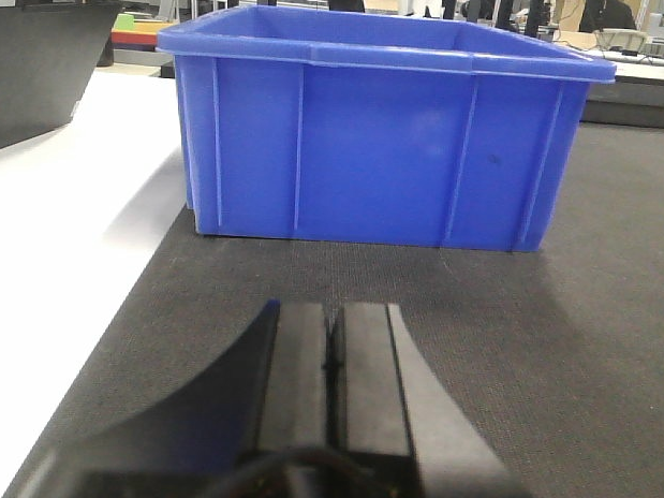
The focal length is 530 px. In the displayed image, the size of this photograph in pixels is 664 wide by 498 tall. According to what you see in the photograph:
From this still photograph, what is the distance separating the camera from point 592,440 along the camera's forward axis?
0.291 m

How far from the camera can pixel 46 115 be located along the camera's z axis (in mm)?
746

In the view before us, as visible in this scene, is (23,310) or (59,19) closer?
(23,310)

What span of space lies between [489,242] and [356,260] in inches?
5.02

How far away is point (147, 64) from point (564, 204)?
110.3 cm

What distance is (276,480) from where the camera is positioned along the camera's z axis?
0.220 ft

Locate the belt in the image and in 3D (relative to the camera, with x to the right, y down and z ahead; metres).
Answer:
(526, 347), at (0.129, 0.065, 0.363)

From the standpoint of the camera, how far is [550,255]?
0.497 m

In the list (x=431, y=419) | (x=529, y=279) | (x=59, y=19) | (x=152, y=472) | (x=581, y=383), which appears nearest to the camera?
(x=152, y=472)

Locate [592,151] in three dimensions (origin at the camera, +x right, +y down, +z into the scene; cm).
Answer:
(41.1, -15.4, 85.0)

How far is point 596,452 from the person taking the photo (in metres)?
0.284

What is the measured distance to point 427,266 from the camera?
1.493 ft

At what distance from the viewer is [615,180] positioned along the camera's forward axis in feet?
2.362

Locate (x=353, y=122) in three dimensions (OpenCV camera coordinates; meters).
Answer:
(0.017, -0.101, 0.424)

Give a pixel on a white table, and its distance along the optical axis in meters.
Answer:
(65, 194), 0.583 meters

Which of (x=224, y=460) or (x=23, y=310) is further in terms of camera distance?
(x=23, y=310)

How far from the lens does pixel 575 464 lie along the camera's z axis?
27.5 cm

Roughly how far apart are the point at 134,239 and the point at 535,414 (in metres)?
0.348

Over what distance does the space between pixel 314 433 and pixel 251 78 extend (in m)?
0.365
